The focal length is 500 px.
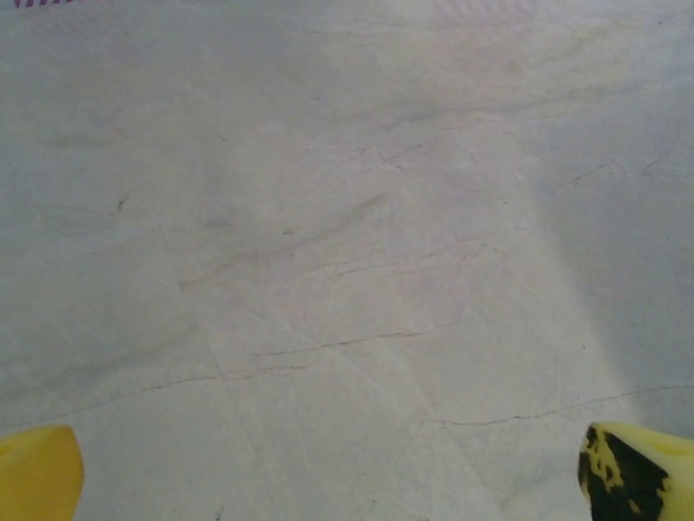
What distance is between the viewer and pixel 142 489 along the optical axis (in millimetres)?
153

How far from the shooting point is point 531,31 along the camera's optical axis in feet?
0.969

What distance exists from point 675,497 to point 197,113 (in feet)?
0.878

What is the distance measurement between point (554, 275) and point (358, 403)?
8.7cm

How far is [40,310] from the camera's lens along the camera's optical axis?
0.655 feet

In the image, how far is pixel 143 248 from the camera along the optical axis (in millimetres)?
216

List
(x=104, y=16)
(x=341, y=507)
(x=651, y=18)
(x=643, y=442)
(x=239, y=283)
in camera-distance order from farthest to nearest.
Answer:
(x=104, y=16) > (x=651, y=18) > (x=239, y=283) > (x=341, y=507) > (x=643, y=442)

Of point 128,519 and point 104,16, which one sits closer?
point 128,519

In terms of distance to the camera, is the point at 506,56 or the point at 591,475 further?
the point at 506,56

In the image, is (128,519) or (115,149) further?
(115,149)

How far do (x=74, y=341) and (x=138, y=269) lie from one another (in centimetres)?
3.8

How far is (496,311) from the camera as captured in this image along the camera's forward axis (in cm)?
18.2

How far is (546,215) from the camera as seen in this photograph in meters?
0.208

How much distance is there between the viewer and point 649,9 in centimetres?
29.7

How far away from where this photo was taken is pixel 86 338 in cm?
18.9

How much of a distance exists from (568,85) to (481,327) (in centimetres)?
15.3

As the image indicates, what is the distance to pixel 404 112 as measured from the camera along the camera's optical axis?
0.259 meters

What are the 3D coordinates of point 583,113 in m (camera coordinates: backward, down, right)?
(-0.245, -0.070, 0.113)

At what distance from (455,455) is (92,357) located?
0.134 m

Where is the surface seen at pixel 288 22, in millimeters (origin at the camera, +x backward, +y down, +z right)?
(-330, -158, -39)

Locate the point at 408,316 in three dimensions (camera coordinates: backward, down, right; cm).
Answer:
(-18.4, 2.0, 2.2)

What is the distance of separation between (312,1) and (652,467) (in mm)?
348

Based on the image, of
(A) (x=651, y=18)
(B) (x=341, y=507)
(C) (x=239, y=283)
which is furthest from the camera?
(A) (x=651, y=18)
